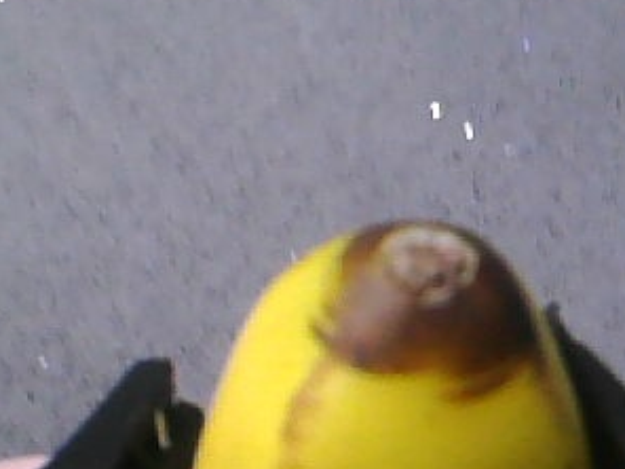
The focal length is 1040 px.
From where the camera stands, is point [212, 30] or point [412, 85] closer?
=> Point [412, 85]
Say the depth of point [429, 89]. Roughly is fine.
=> About 49 cm
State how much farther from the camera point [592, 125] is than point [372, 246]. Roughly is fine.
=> About 35 cm
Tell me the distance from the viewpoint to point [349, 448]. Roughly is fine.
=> About 8 cm
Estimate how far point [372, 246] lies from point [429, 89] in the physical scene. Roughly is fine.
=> About 40 cm
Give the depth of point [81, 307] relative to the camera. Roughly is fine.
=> About 48 cm
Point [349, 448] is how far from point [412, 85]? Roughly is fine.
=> About 42 cm
